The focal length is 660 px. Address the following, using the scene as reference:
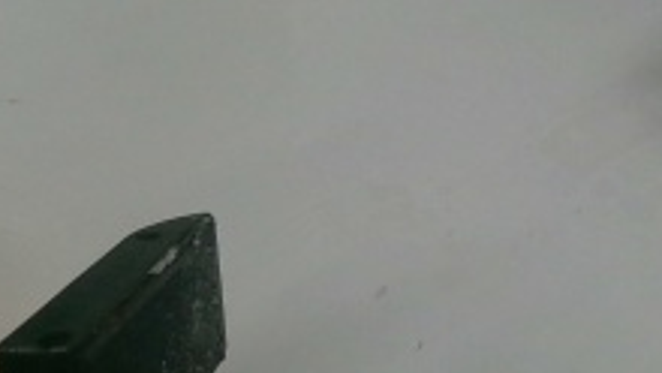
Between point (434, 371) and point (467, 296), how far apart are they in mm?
30

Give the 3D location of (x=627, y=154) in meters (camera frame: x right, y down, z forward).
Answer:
(0.125, -0.014, 0.263)

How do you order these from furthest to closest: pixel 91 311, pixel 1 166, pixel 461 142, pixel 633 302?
pixel 461 142
pixel 1 166
pixel 633 302
pixel 91 311

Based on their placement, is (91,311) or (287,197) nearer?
(91,311)

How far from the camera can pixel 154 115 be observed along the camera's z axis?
257 mm

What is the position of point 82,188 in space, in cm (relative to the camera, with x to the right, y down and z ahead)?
(-8.2, 0.1, 23.2)

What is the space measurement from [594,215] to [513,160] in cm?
3.8

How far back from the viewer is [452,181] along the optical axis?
24.6 cm

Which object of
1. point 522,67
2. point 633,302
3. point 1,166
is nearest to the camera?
point 633,302

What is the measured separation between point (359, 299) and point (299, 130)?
0.255ft

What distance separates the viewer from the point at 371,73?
28.3 centimetres

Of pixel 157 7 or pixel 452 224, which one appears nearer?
pixel 452 224

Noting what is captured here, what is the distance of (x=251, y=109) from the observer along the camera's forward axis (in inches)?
10.35

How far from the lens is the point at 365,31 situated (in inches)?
11.88

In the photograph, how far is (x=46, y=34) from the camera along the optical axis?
283 millimetres

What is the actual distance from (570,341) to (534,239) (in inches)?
1.64

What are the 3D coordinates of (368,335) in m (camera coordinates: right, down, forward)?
(0.012, 0.046, 0.202)

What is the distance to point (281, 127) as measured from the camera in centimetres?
25.8

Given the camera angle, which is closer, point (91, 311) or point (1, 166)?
point (91, 311)

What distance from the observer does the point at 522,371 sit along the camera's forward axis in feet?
0.643

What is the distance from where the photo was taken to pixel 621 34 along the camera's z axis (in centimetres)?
32.0

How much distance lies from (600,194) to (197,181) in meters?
0.153

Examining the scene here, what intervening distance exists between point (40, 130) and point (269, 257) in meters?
0.097
